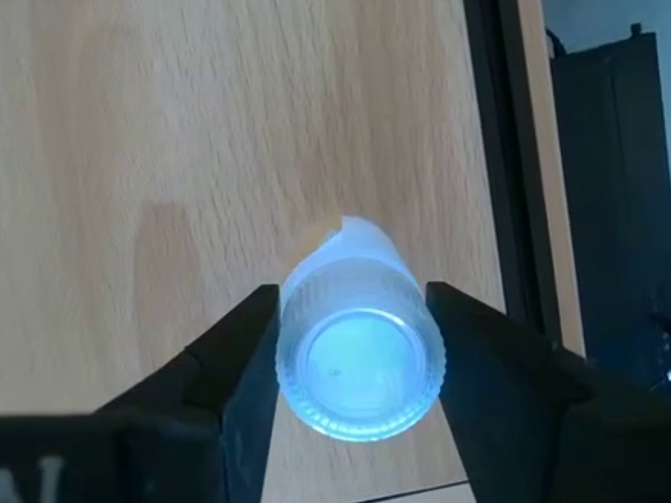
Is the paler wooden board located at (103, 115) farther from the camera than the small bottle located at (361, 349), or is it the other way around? the paler wooden board
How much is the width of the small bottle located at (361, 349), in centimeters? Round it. 3 cm
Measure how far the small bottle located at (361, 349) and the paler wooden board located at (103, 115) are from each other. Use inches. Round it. 4 in
